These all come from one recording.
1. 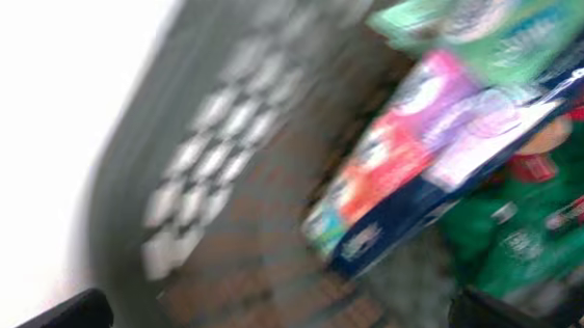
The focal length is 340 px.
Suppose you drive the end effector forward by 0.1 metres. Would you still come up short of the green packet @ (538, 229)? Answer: Yes.
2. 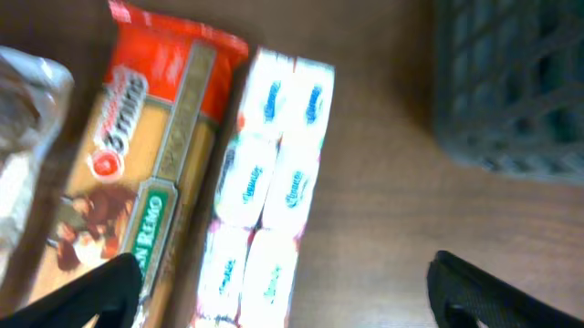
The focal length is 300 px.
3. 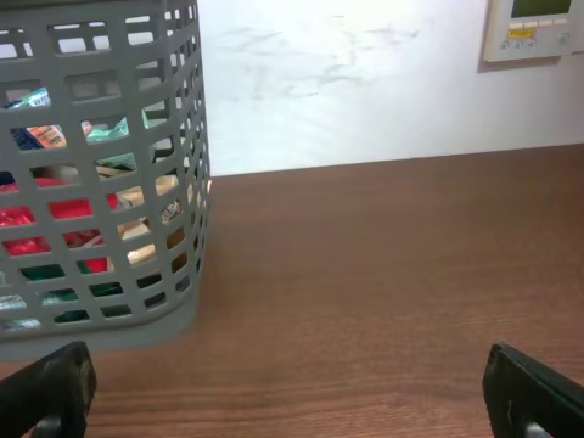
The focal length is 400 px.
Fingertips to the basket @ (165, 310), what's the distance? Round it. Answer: 0.24 metres.
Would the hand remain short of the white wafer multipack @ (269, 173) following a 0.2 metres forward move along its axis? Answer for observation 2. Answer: No.
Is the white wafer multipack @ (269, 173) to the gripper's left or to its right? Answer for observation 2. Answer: Left.
